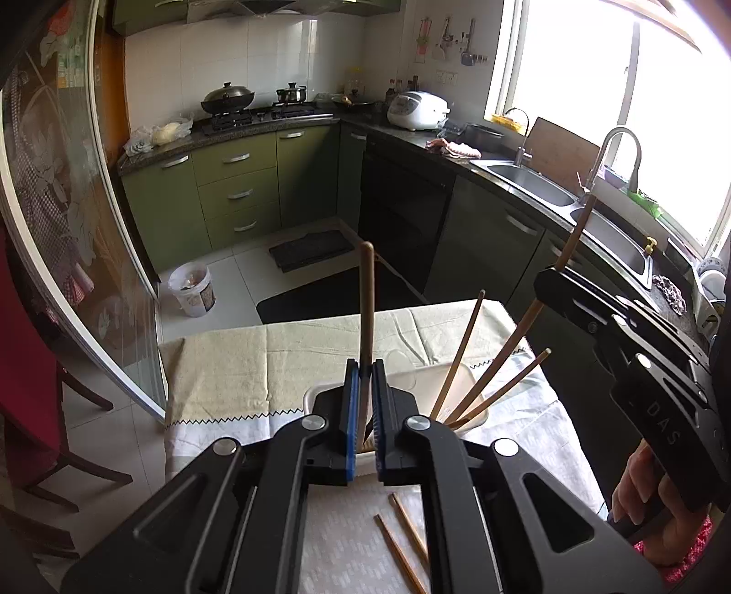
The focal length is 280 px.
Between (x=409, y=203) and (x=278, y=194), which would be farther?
(x=278, y=194)

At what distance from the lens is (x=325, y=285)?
1540 mm

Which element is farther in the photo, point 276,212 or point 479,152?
point 276,212

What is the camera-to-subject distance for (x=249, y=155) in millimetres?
1280

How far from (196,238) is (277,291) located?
1.986 ft

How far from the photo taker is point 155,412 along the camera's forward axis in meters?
0.73

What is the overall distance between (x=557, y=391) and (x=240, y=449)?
3.756 ft

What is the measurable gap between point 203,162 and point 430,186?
1.12 m

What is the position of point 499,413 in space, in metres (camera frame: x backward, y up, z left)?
(-0.359, -0.169, -0.203)

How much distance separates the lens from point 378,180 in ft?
4.42

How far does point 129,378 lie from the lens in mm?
652

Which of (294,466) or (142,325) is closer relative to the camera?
(294,466)

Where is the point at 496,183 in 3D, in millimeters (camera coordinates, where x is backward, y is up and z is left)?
(-816, 392, -450)

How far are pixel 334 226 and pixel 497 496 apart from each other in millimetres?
1963

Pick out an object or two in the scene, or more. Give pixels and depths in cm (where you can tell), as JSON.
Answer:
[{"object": "white basket", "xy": [466, 384]}, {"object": "dark wooden chopstick", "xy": [366, 311], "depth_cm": 13.1}, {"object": "table", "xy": [219, 366], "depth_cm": 37.9}]

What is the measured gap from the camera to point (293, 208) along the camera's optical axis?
1.68 metres

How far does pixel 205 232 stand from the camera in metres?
1.43

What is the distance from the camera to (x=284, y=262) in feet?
5.41
